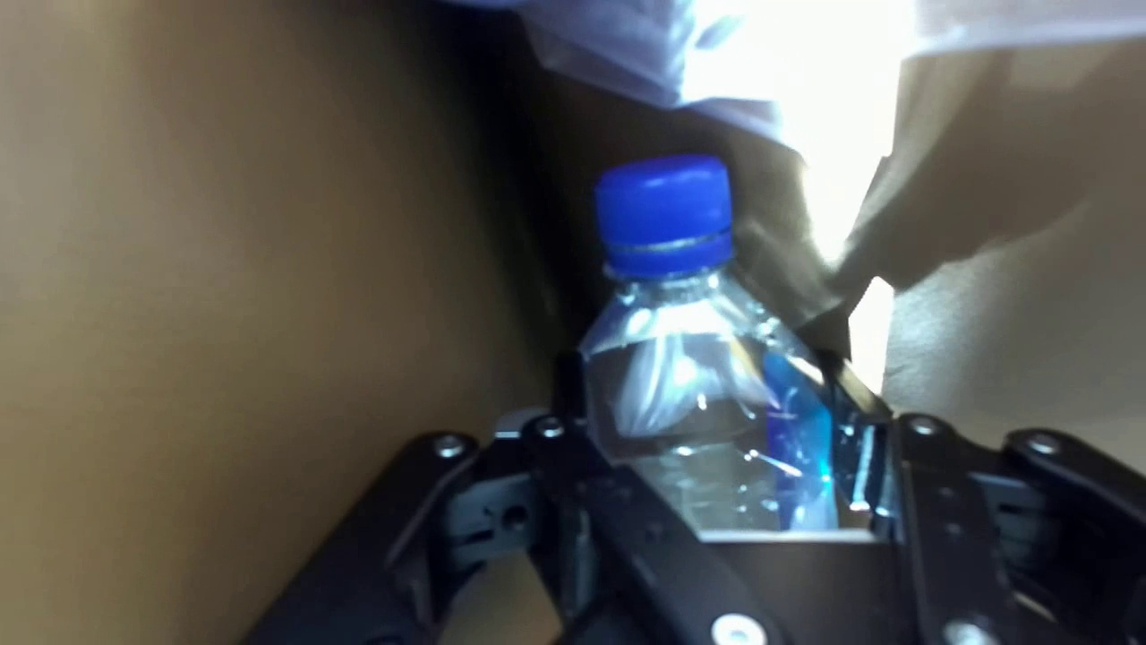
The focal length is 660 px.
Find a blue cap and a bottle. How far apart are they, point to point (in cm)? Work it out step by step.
Blue cap: at (662, 195), depth ~ 13.7 cm
Bottle: at (710, 415), depth ~ 14.3 cm
Difference across the image ~ 4.8 cm
Depth difference = 14.3 - 13.7 = 0.6 cm
Distance = sqrt(difference across the image**2 + depth difference**2) = sqrt(4.8**2 + 0.6**2) = 4.8 cm
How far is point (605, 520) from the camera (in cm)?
9.0
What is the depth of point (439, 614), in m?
0.107
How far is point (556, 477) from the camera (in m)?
0.105
